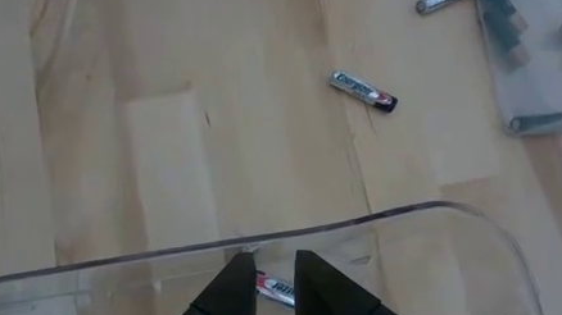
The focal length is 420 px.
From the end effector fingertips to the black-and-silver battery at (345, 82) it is 7 inches.
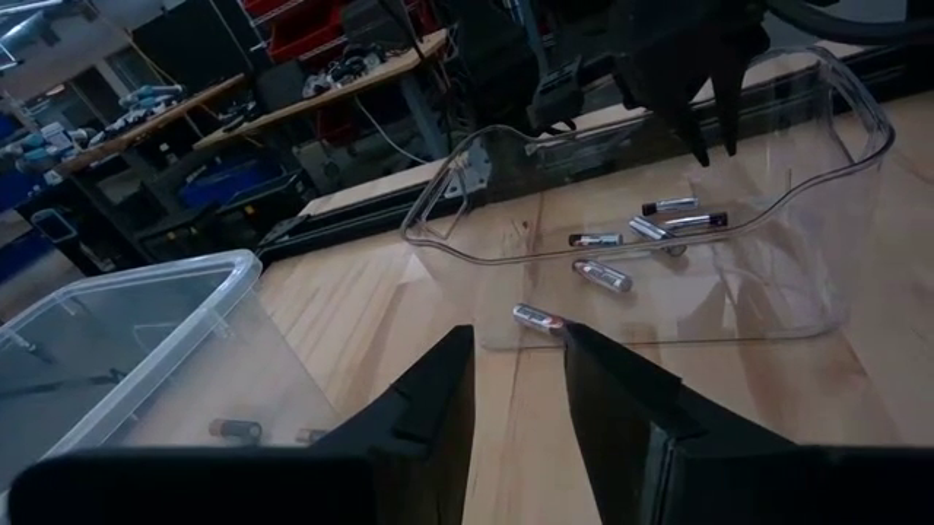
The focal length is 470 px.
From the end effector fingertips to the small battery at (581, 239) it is 12 inches.
